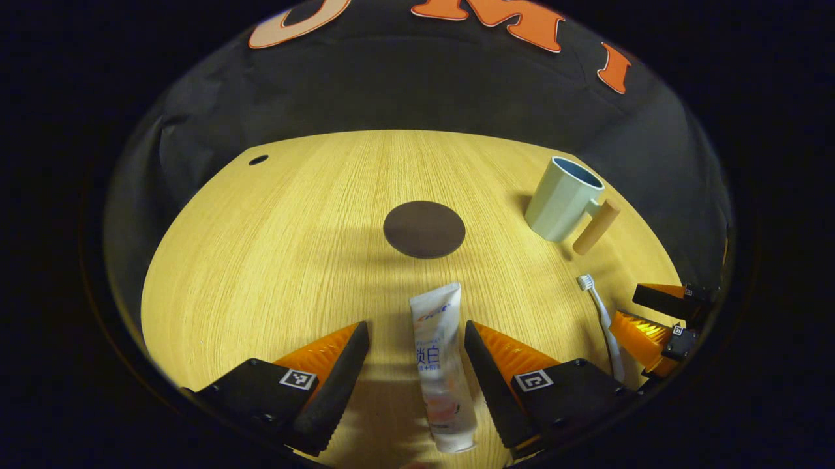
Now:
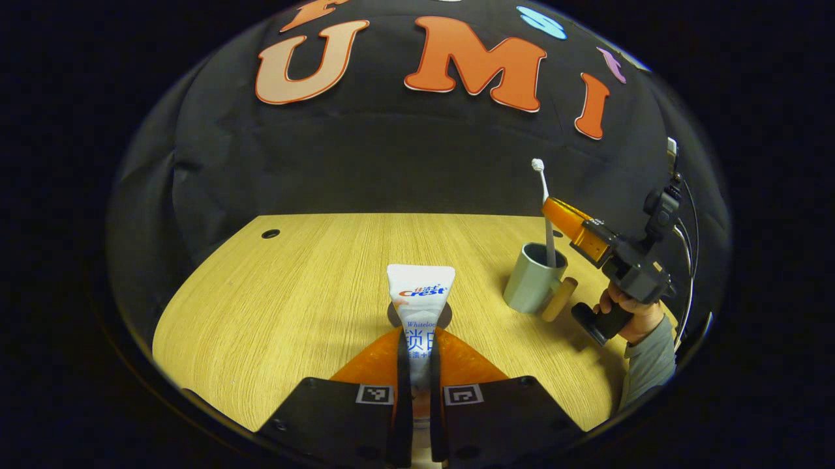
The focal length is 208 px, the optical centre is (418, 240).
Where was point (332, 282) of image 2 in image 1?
[319, 193]
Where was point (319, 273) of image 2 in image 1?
[304, 187]
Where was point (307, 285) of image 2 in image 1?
[288, 200]
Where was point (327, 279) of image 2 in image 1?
[313, 191]
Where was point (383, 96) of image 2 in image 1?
[389, 16]
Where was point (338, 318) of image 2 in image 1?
[320, 232]
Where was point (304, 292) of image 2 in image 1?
[283, 207]
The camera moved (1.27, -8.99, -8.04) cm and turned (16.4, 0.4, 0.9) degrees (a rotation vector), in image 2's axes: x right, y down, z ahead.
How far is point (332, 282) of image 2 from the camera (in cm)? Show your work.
Same point in image 1: (319, 193)
Lens distortion: too large to triangulate
Estimated depth ≈ 38.6 cm
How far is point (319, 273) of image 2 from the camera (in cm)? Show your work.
Same point in image 1: (304, 187)
Lens distortion: too large to triangulate
Estimated depth ≈ 40.5 cm
